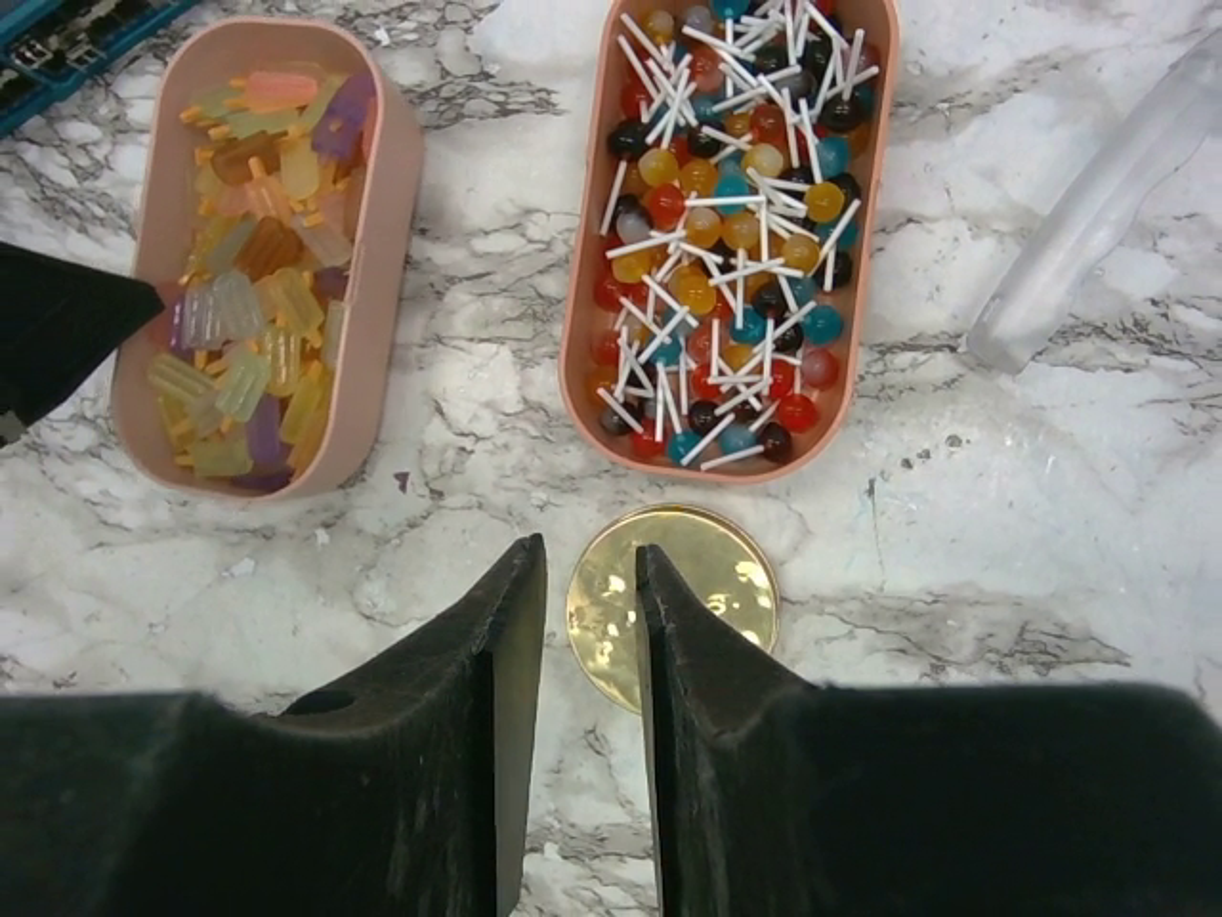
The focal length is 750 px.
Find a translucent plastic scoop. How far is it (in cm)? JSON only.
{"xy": [1177, 115], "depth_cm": 24.5}
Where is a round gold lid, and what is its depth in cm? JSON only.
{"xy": [722, 564], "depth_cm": 28.9}
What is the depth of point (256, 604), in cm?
33.7
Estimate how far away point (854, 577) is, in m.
0.29
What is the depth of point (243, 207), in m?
0.31
